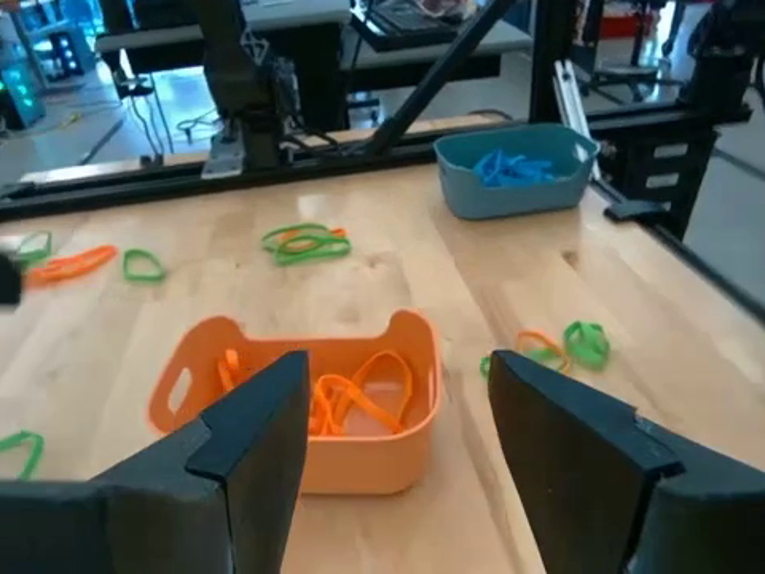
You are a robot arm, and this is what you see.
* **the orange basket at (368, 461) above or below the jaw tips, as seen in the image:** below
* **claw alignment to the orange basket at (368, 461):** left: 0.00 m; down: 0.11 m
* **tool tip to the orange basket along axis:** 0.11 m
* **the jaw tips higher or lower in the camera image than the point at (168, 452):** higher
